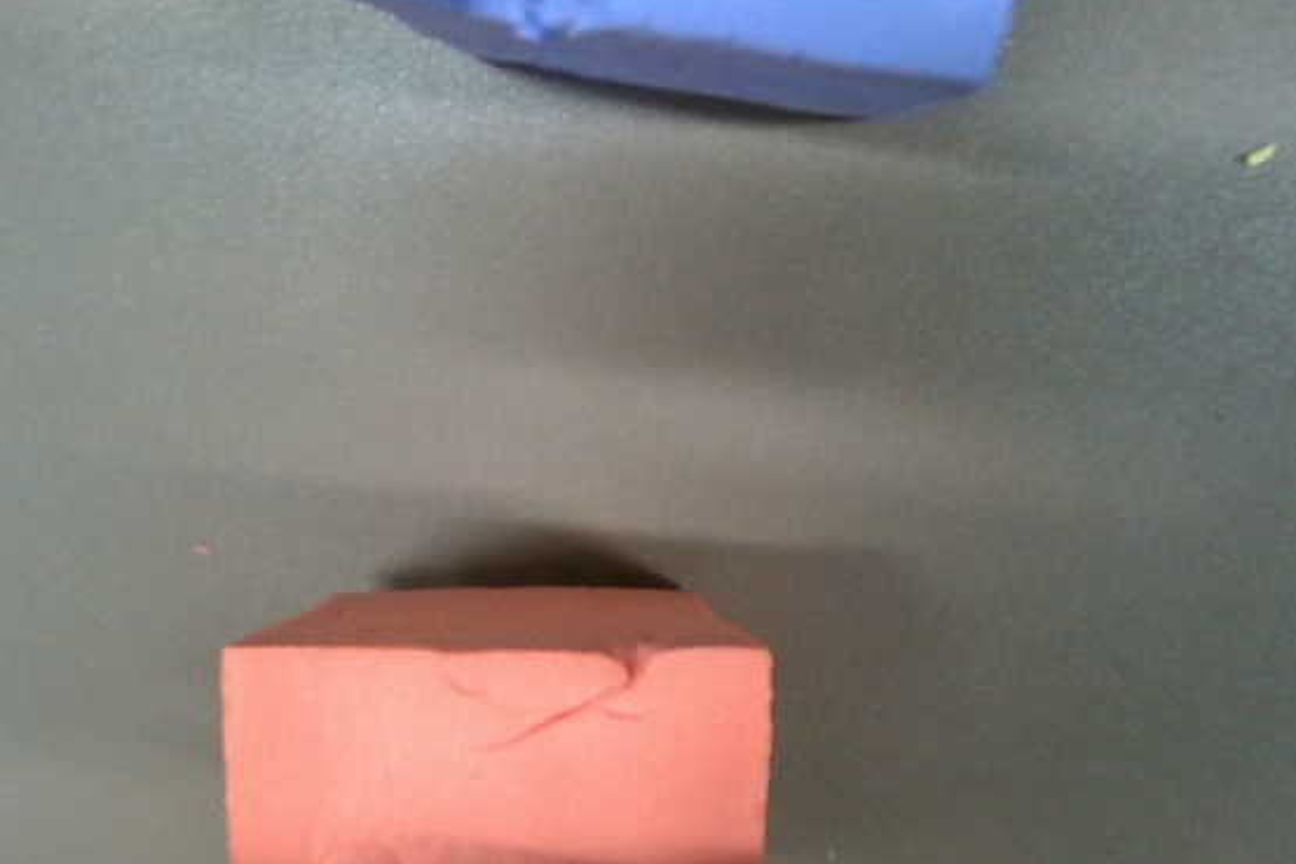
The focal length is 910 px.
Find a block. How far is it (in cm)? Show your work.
Location: (498, 787)
Edge pixels: (230, 833), (762, 833)
Apparent span = 762 - 230 = 532 px
True span ~ 6.4 cm
Depth = focal length * true span / apparent span = 910 * 6.4 / 532 = 10.9 cm
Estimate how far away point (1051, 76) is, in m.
0.13
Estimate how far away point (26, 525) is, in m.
0.18
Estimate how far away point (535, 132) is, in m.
0.14
